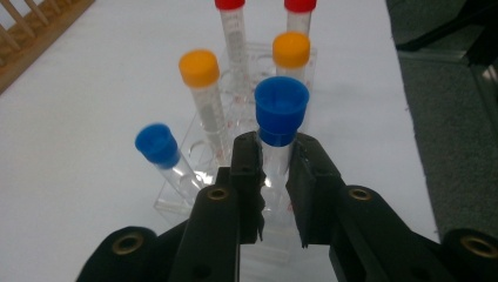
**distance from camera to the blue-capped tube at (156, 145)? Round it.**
about 11cm

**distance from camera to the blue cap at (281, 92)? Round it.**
about 7cm

